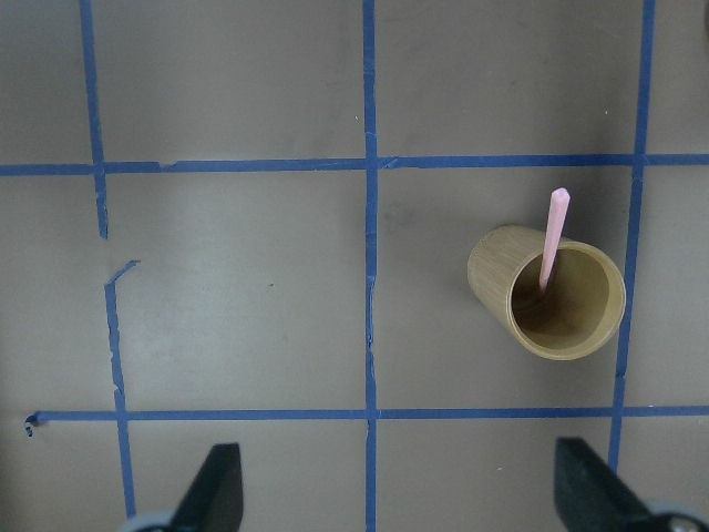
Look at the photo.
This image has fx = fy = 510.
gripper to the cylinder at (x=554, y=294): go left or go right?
Right.
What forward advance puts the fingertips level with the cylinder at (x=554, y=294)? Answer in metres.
Approximately 0.282 metres.
